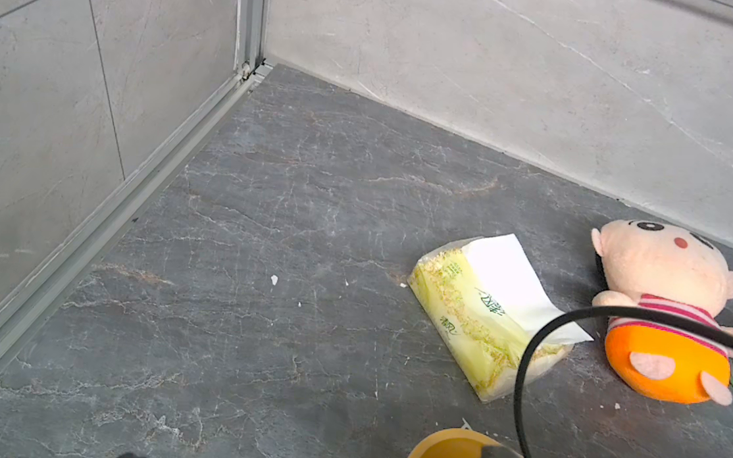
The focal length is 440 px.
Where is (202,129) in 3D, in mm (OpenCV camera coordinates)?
(-207, -116, 531)

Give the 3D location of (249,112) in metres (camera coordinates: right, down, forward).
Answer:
(-0.153, -0.140, 0.553)

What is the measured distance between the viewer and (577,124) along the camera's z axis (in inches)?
24.30

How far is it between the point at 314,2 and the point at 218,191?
0.996ft

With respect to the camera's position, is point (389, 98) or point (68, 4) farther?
point (389, 98)

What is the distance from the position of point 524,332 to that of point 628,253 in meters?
0.157

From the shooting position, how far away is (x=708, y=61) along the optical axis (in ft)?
1.777

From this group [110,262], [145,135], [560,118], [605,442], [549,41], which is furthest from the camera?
[560,118]

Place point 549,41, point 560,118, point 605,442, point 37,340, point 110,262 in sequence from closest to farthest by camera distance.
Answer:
1. point 37,340
2. point 110,262
3. point 605,442
4. point 549,41
5. point 560,118

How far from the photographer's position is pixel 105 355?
33.2 centimetres

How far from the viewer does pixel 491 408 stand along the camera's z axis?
0.398m

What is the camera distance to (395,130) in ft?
1.979

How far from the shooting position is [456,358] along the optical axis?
0.408 m

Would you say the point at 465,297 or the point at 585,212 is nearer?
the point at 465,297

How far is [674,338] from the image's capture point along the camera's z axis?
1.355 ft

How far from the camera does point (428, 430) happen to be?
1.216ft

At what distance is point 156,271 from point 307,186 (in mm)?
188

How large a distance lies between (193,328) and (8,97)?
0.737ft

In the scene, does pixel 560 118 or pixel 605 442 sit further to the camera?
pixel 560 118

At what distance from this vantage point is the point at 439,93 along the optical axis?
0.635 metres

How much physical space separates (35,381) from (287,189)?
286mm

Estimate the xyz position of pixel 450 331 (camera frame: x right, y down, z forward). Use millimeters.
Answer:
(71, 84, 402)

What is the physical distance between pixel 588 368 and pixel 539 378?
2.21 inches
